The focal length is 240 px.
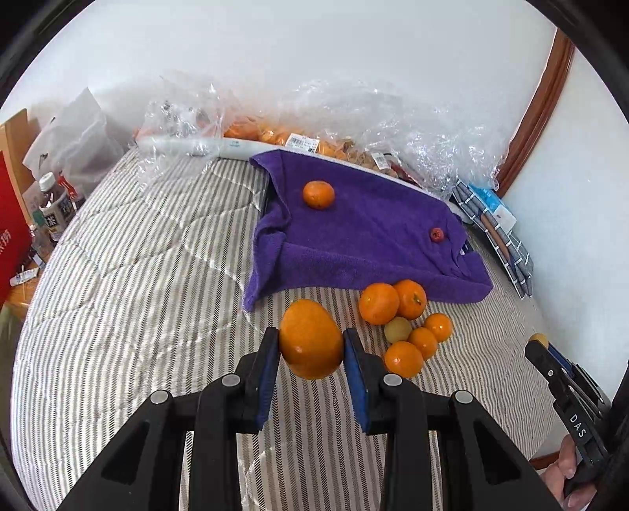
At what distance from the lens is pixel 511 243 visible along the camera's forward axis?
36.9cm

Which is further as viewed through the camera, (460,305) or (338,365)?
(460,305)

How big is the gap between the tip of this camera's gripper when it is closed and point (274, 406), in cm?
7.3

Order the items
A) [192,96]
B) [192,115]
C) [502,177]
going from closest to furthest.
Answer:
[192,96], [192,115], [502,177]

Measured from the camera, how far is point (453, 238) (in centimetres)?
35.5

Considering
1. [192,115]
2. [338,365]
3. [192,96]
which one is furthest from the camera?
[192,115]

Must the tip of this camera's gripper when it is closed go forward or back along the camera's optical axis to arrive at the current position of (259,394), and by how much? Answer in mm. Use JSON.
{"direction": "back", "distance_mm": 58}

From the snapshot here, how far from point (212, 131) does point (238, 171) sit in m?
0.076

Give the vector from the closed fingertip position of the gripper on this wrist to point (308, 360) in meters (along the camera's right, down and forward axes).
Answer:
(-0.001, 0.005, -0.026)

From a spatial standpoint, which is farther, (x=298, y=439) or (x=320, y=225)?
(x=320, y=225)

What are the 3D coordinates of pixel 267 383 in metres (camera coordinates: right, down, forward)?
(-0.016, 0.041, 0.082)

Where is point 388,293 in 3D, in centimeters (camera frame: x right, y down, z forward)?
(7.1, 1.9, 21.2)

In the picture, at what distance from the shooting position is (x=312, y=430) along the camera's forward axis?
0.502 ft

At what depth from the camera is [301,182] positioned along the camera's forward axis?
1.106 feet

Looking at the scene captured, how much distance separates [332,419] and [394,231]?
26.0 centimetres

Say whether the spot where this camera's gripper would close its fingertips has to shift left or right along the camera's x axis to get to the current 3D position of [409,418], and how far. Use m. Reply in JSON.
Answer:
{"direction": "right", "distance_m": 0.029}

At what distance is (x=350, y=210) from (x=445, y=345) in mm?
218

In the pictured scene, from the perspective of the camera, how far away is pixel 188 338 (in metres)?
0.171

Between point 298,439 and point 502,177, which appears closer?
point 298,439

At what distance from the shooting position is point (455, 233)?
0.359m

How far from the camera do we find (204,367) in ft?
0.528

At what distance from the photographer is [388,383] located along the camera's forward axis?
7.4 centimetres

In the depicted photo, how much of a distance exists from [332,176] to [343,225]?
0.100 meters

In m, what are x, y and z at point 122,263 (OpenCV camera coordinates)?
(-0.187, -0.009, 0.188)

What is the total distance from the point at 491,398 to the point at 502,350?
0.291ft

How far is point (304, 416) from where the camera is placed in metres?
0.159

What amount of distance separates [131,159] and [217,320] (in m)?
0.333
